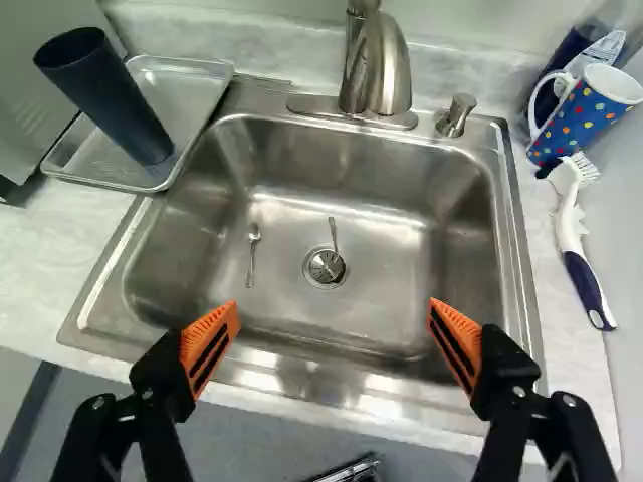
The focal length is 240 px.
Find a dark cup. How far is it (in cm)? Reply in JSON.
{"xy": [81, 72], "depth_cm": 26.7}
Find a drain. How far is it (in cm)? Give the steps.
Position in the image: (325, 266)
Endpoints: (309, 253), (340, 284)
Size in the image = √((340 - 309)² + (284 - 253)²) = 44 px
Real size ≈ 10.9 cm
Depth = focal length · real size / size in the image = 240 · 10.9 / 44 = 59.5 cm
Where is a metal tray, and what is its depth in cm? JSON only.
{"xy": [184, 89], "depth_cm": 49.6}
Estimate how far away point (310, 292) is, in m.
0.558
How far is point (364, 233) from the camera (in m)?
0.613
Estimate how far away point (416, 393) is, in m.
0.295
